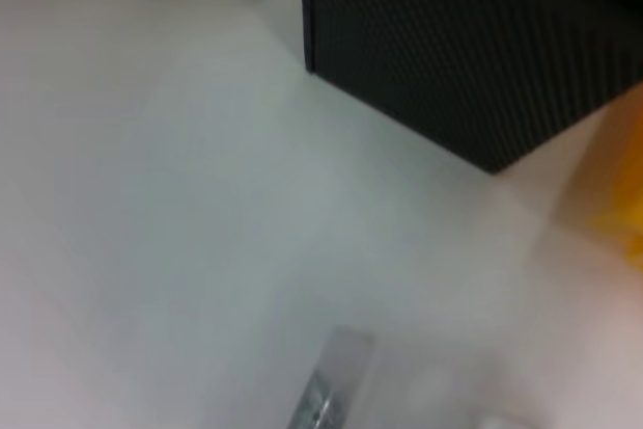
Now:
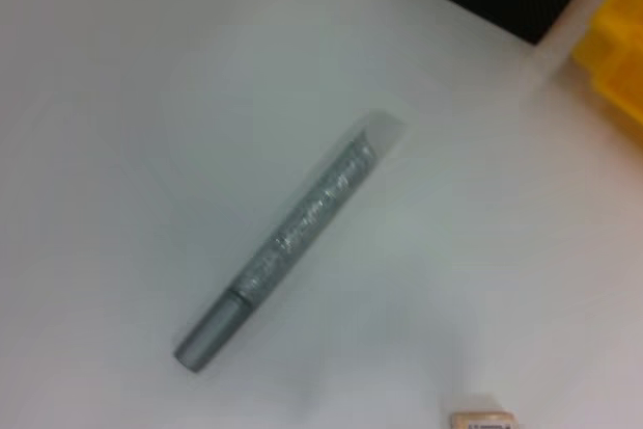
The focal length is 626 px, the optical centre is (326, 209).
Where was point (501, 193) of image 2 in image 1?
[526, 409]
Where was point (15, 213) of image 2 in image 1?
out of view
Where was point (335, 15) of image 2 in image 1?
[243, 198]
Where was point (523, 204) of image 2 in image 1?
[558, 417]
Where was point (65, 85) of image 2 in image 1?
out of view
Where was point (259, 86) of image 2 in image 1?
[161, 332]
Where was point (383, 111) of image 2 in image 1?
[340, 326]
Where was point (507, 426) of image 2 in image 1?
out of view
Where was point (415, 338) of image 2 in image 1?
out of view
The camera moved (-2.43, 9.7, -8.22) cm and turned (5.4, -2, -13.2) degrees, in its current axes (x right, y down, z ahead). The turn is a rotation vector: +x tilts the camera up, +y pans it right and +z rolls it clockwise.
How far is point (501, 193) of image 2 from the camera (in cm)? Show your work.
Match in image 1: (526, 409)
Lens distortion: small
Corrected for the turn = (526, 409) rotated by (-5.4, 2, 13.2) degrees = (498, 524)
Parallax in y = 524 - 193 = 331 px
Pixels from centre = 524 - 209 = 315 px
Depth = (focal length * move down - pixels from centre * move ahead) / parallax = (626 * 9.7 - 315 * (-8.22)) / 331 = (6072.2 - (-2589.3)) / 331 = 8661.5 / 331 = 26.2 cm
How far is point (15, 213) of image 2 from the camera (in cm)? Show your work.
Match in image 1: out of view, so can't triangulate
Depth: about 25.8 cm
